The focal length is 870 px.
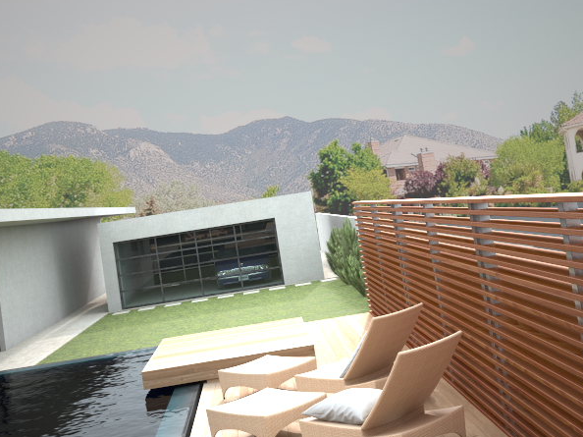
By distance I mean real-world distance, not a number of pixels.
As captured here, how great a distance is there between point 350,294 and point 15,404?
1253 centimetres

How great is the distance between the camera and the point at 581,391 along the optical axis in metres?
4.79

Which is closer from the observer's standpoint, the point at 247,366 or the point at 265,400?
the point at 265,400

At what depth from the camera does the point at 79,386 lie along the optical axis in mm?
11285

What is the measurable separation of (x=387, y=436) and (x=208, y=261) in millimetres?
21733

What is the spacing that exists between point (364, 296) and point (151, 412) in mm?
12613

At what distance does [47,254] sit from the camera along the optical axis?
87.4ft

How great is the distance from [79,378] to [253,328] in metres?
2.44

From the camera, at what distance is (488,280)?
252 inches

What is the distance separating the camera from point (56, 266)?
90.6 ft

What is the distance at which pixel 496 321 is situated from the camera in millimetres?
6295

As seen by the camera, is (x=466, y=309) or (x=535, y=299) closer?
(x=535, y=299)

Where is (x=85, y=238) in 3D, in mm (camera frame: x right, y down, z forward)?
(-7801, 727, 33021)

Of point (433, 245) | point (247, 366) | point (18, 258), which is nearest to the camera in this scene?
point (433, 245)

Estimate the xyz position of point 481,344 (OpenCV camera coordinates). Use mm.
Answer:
(1462, 957, 6851)

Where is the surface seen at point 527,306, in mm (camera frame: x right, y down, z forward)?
(1468, 542, 5516)

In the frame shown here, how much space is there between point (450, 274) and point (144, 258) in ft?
67.2

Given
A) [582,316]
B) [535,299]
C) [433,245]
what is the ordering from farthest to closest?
[433,245]
[535,299]
[582,316]

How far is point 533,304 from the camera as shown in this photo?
5557 mm

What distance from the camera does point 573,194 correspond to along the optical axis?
4486mm

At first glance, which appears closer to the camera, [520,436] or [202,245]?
[520,436]

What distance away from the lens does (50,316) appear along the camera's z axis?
26.0 meters

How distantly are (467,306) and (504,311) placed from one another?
108cm
